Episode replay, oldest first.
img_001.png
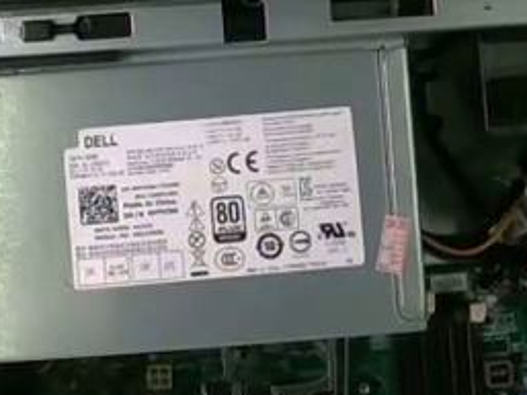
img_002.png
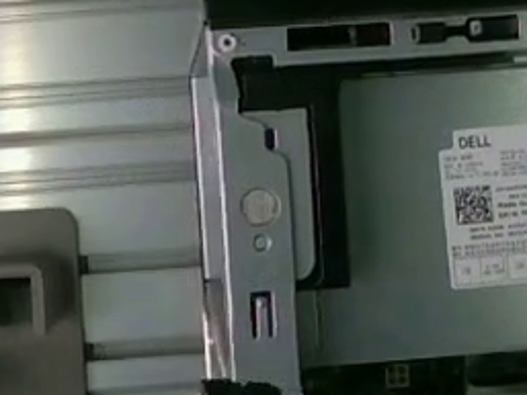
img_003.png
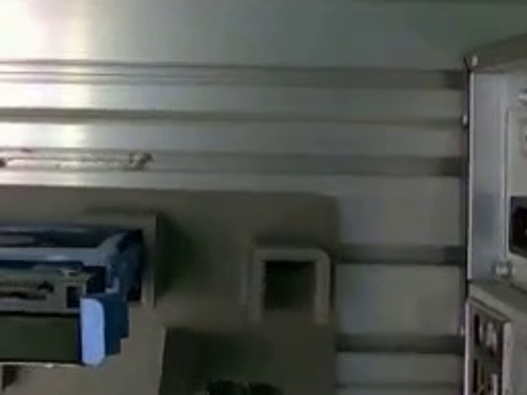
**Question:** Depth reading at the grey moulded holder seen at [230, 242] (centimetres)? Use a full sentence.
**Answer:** The camera is separated from the grey moulded holder seen at [230, 242] by 36.3 cm.

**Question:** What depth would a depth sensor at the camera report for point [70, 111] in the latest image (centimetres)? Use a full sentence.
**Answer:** From the lens, point [70, 111] in the latest image is about 35.9 cm away.

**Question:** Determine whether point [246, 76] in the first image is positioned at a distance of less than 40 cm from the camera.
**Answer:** yes

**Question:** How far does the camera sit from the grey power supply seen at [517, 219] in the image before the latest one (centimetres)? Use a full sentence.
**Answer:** The grey power supply seen at [517, 219] in the image before the latest one lies at roughly 22.7 cm from the camera.

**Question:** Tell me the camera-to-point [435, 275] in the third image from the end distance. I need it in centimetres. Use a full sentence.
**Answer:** From where the picture was taken, point [435, 275] in the third image from the end is about 36.9 cm away.

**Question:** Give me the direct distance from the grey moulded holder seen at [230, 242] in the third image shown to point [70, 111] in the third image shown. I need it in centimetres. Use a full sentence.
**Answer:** The distance from the grey moulded holder seen at [230, 242] in the third image shown to point [70, 111] in the third image shown is 9.3 cm.

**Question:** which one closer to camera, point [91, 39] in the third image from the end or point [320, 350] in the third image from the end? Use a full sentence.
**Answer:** Checking point [91, 39] in the third image from the end against point [320, 350] in the third image from the end, the one with less depth is point [91, 39] in the third image from the end.

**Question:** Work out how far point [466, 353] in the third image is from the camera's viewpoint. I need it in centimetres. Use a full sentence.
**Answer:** From where the picture was taken, point [466, 353] in the third image is about 37.0 cm away.

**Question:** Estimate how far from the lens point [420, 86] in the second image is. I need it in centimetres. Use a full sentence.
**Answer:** The camera sees point [420, 86] in the second image at a depth of 22.0 cm.

